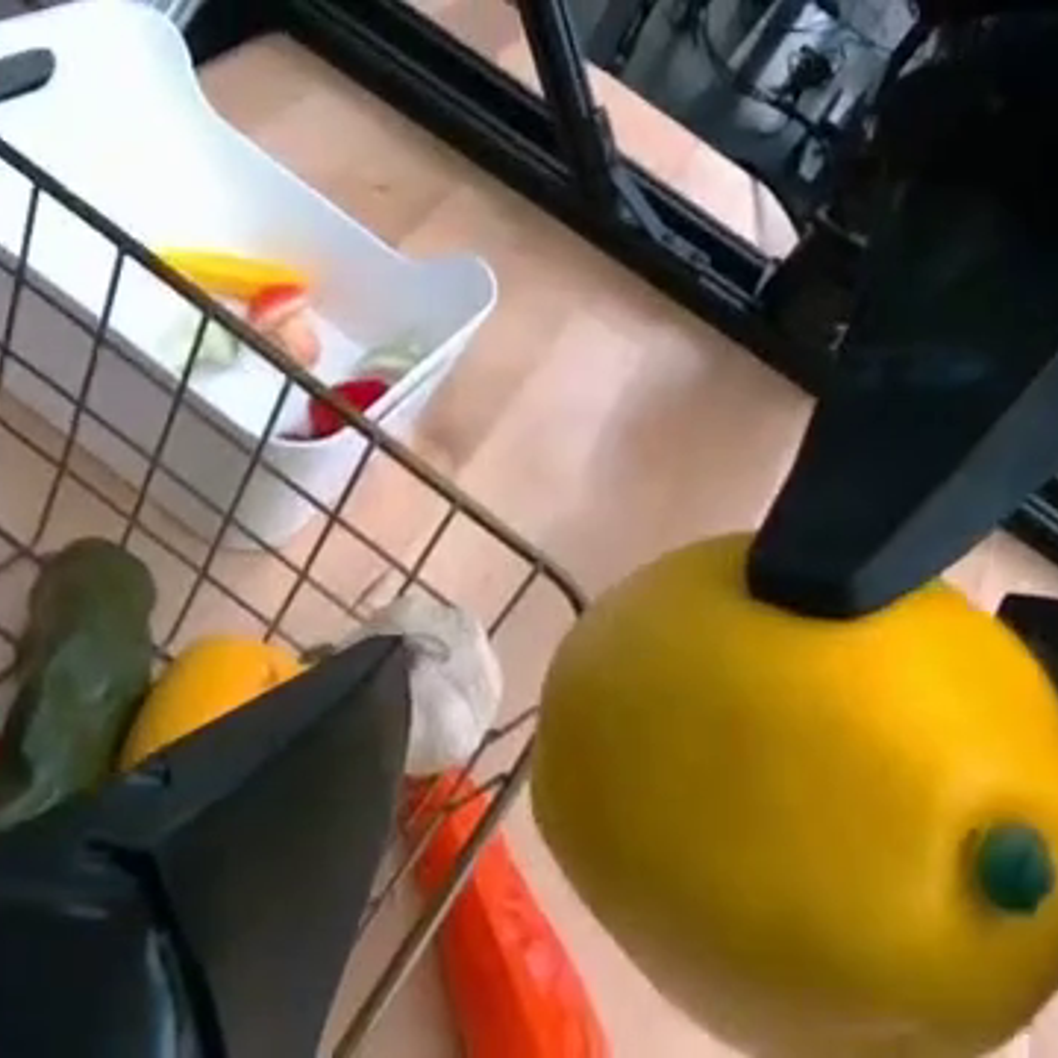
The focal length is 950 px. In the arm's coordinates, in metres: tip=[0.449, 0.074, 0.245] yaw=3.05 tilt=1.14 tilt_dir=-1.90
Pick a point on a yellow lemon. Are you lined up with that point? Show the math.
Yellow lemon: pixel (818, 780)
Where the gripper would land if lowered vertically: (703, 691)
Offset right in the picture ≈ -0.003 m
Offset up in the picture ≈ -0.021 m
Picture right, in the arm's axes = (cos(yaw), sin(yaw)) = (cos(3.05), sin(3.05)) = (-0.996, 0.091)
Picture up, in the arm's axes = (-sin(yaw), cos(yaw)) = (-0.091, -0.996)
Move = offset right * picture right + offset up * picture up = -0.003 * (-0.996, 0.091) + (-0.021) * (-0.091, -0.996) = (0.005, 0.021) m
Goal = tip + move = (0.449, 0.074) + (0.005, 0.021) = (0.454, 0.095) m
Length of the move = sqrt(0.005^2 + 0.021^2) = 0.022 m
Lined up (within 0.02 m)? 0.022 >= 0.02, so no
